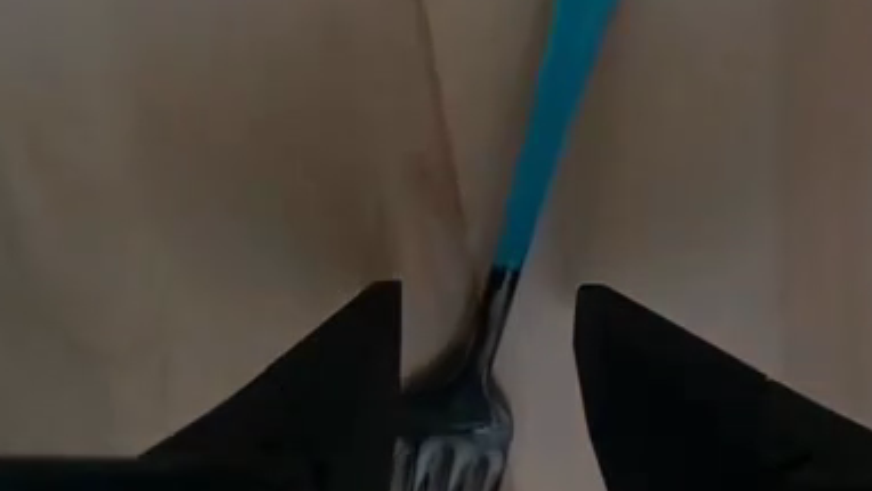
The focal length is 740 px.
**Please report the distance between the lens and the tines at (430,487). [cm] Digits only.**
12.6

**What's the sideways correction so the jaws line up with the tines at (430,487), in cm?**
1.1 left

